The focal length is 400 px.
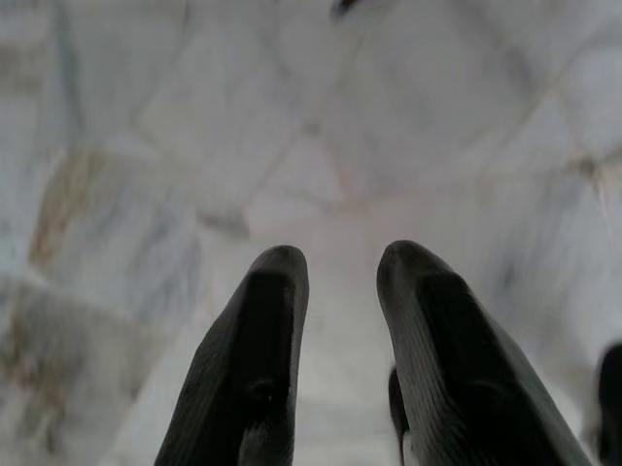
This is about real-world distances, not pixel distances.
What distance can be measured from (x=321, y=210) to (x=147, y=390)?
20.04 inches

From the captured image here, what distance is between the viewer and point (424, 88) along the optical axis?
0.750m

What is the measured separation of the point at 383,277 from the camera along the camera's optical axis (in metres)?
0.098

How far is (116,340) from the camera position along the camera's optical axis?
81.7cm

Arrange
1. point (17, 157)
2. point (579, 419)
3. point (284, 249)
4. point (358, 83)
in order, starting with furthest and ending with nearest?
point (17, 157), point (358, 83), point (579, 419), point (284, 249)

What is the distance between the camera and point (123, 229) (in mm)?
824

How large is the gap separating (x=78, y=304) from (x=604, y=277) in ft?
3.234

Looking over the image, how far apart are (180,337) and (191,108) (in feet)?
1.530

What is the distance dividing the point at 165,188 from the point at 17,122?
1.339ft

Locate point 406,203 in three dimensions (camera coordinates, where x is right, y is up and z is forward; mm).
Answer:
(162, 52, 685)

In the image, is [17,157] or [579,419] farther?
[17,157]

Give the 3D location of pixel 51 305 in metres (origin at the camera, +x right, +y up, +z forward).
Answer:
(-0.566, -0.157, 0.853)

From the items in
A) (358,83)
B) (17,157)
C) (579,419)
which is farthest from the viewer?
(17,157)

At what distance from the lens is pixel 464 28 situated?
768 millimetres

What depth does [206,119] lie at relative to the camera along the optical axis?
31.82 inches

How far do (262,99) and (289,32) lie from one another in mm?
149

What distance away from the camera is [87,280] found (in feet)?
2.742

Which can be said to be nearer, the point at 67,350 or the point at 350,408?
the point at 350,408

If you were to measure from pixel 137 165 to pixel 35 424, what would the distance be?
1.976ft

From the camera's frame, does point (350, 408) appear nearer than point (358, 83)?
Yes

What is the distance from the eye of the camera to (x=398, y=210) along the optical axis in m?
0.686

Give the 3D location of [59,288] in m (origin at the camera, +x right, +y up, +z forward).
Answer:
(-0.547, -0.120, 0.850)

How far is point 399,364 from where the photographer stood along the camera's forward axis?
8.2cm
